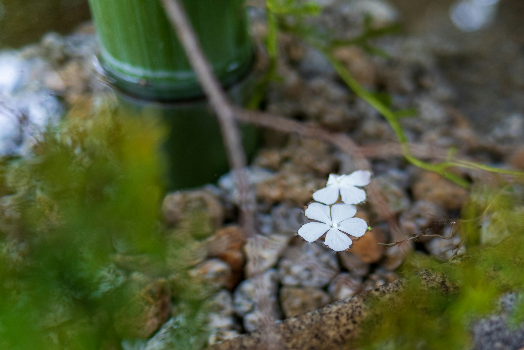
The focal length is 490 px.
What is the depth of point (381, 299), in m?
0.165
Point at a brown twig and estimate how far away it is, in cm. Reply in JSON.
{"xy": [419, 236], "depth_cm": 18.6}
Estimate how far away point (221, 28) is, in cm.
21.2
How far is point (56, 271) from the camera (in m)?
0.125
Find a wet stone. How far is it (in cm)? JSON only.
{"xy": [142, 307], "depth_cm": 15.4}
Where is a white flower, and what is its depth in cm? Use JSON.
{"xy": [333, 225], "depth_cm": 17.0}
